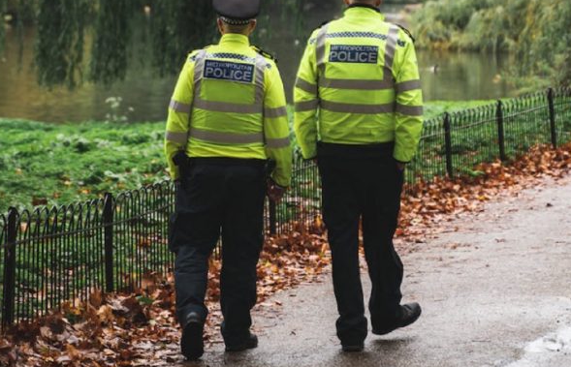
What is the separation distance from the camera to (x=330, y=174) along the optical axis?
39.6ft

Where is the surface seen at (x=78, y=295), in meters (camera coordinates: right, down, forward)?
(-1.43, 0.77, 14.96)

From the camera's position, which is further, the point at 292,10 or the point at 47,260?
the point at 292,10

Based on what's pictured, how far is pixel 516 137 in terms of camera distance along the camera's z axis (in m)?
30.3

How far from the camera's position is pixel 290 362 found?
38.3ft

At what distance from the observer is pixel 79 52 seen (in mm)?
27040

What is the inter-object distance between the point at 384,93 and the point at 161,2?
16.0 metres

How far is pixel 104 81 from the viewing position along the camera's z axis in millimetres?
28306

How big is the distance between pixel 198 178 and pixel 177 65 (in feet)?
54.4

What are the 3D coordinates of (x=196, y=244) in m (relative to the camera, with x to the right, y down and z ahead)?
(-0.49, 0.34, 11.96)

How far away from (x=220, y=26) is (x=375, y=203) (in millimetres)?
1308

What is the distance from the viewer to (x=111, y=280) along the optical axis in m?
15.3

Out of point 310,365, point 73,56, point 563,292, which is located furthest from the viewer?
point 73,56

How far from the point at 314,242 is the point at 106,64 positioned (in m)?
8.57

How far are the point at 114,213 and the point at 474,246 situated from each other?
336 cm

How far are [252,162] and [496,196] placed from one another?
12551 millimetres

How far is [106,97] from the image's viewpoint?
215 ft

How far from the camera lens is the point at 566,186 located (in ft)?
81.4

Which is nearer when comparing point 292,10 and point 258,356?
point 258,356

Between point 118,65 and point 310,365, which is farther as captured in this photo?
point 118,65

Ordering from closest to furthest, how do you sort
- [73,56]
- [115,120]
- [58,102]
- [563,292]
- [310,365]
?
[310,365], [563,292], [73,56], [115,120], [58,102]

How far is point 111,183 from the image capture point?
2402 cm

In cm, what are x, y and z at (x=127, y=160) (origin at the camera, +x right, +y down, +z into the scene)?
(-197, -29, 2711)
